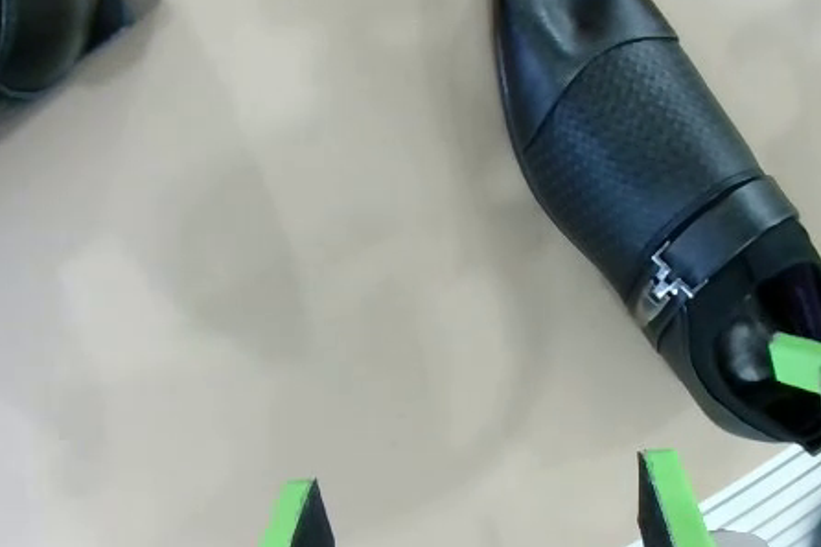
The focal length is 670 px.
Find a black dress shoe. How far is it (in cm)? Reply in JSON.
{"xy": [632, 159], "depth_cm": 26.8}
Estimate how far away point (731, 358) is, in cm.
27.6
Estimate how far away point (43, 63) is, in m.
0.15
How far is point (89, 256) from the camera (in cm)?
28.6
